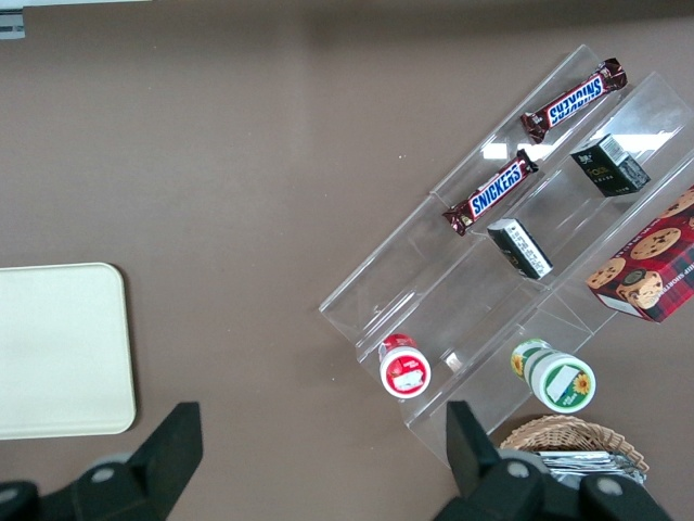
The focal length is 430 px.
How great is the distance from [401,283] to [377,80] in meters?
0.289

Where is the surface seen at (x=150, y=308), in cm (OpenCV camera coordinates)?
(-29.3, 7.4, 62.3)

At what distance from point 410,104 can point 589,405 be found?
50.7cm

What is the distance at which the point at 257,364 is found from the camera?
631mm

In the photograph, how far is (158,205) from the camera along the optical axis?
613 millimetres

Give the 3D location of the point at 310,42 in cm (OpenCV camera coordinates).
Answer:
(-5.9, -29.7, 59.8)

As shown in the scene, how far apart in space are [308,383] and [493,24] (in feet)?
1.882

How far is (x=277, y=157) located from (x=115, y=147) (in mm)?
225

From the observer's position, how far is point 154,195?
61.1 cm

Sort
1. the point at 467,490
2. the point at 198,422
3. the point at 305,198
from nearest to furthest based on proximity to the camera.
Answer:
1. the point at 467,490
2. the point at 198,422
3. the point at 305,198

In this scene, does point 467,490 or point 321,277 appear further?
point 321,277

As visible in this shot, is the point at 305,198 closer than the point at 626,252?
No

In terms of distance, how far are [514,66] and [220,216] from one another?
1.527 feet

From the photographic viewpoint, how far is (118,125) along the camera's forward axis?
0.604 meters

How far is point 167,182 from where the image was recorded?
61.0 centimetres

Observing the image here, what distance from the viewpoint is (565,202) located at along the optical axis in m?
0.608

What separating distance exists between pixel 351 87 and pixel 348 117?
4.2 centimetres

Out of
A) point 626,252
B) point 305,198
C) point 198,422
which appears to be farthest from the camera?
point 305,198

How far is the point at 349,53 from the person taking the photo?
1.968ft

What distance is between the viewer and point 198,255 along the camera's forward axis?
2.028 feet

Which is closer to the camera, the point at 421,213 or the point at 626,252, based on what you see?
the point at 626,252

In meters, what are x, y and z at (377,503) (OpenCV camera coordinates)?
(0.036, 0.370, 0.651)

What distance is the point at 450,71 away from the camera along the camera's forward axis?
1.989 ft
